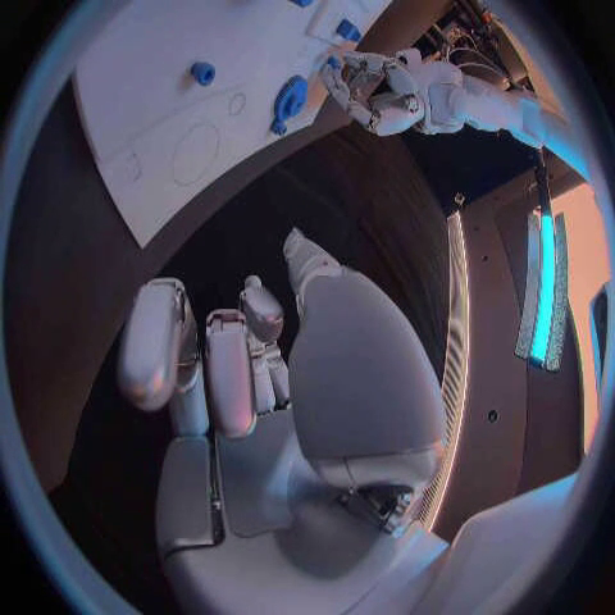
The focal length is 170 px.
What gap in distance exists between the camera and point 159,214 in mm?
141

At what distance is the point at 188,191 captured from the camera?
16.4 centimetres

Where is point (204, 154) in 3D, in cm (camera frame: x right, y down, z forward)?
(-11.1, -13.8, 14.5)

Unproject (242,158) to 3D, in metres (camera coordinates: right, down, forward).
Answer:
(-0.092, -0.182, 0.215)

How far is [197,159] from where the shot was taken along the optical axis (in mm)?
141

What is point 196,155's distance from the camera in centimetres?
13.6

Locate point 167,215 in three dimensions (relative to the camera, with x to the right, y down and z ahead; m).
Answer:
(-0.161, -0.087, 0.154)

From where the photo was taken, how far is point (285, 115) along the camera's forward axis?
19.1cm

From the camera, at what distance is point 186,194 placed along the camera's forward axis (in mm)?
163

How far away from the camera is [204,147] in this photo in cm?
13.8

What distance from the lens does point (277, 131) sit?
0.691 feet

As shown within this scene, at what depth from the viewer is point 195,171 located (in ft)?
0.493
